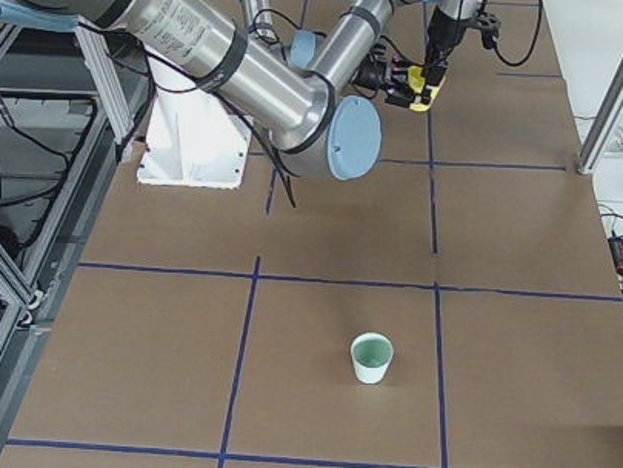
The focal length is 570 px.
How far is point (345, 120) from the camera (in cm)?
79.4
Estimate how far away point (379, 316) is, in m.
1.196
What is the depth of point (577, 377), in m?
1.115
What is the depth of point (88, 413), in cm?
106.9
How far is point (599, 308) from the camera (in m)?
1.208
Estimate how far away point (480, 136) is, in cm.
152.6
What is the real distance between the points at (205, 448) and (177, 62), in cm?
65.8
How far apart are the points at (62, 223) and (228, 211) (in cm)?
133.1
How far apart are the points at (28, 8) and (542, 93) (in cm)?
139.8
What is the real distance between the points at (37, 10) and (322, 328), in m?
0.733
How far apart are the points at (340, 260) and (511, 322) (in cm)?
39.1
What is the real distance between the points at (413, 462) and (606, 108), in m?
0.911
